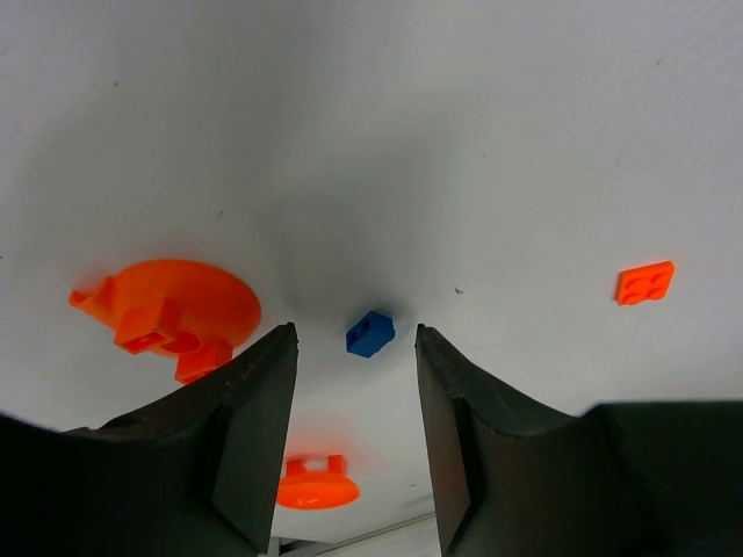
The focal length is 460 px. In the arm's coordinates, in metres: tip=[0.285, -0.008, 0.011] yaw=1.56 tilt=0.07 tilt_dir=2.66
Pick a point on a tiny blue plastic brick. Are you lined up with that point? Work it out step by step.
Tiny blue plastic brick: at (373, 331)
Where the gripper would land: (355, 313)
Error right in the image ≈ 0.006 m
Error up in the image ≈ -0.003 m
Image right, in the arm's axes = (cos(yaw), sin(yaw)) = (cos(1.56), sin(1.56)) = (0.011, 1.000)
Image up, in the arm's axes = (-sin(yaw), cos(yaw)) = (-1.000, 0.011)
Move = error right × image right + error up × image up = 0.006 × (0.011, 1.000) + (-0.003) × (-1.000, 0.011) = (0.003, 0.006) m
New position = tip + move = (0.285, -0.008) + (0.003, 0.006) = (0.288, -0.002) m
Length of the move = √(0.003² + 0.006²) = 0.007 m
Lined up (within 0.02 m)? 0.007 < 0.02, so yes
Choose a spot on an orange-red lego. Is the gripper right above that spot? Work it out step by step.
Orange-red lego: at (643, 283)
Where the gripper would land: (355, 313)
Error right in the image ≈ 0.097 m
Error up in the image ≈ 0.010 m
Image right, in the arm's axes = (cos(yaw), sin(yaw)) = (cos(1.56), sin(1.56)) = (0.011, 1.000)
Image up, in the arm's axes = (-sin(yaw), cos(yaw)) = (-1.000, 0.011)
Move = error right × image right + error up × image up = 0.097 × (0.011, 1.000) + 0.010 × (-1.000, 0.011) = (-0.009, 0.097) m
New position = tip + move = (0.285, -0.008) + (-0.009, 0.097) = (0.276, 0.089) m
Length of the move = √((-0.009)² + 0.097²) = 0.097 m
Lined up (within 0.02 m)? 0.097 ≥ 0.02, so no
